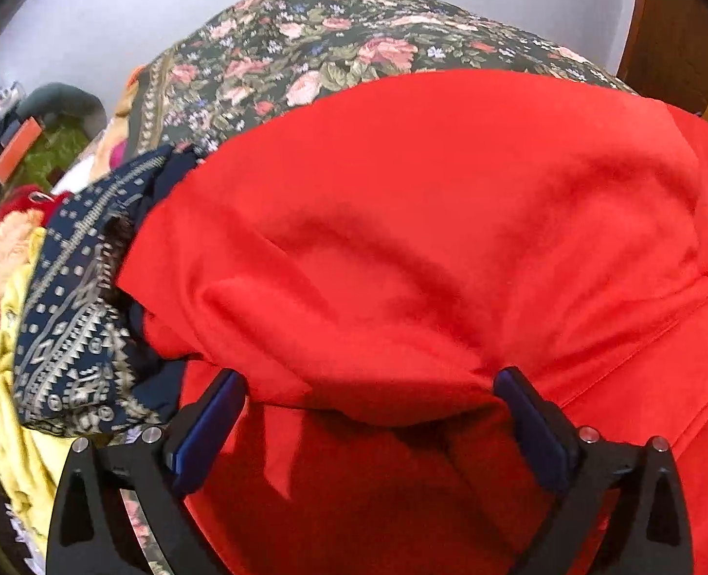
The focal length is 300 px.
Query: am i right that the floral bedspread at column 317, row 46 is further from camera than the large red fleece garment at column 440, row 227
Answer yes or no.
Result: Yes.
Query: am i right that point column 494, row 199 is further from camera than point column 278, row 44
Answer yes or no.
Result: No.
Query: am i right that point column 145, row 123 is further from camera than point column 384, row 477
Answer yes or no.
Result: Yes.
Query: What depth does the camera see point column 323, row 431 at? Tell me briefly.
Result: Looks like 4.2 inches.
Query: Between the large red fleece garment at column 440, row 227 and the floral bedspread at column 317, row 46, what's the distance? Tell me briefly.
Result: Around 10.0 inches, point to point.
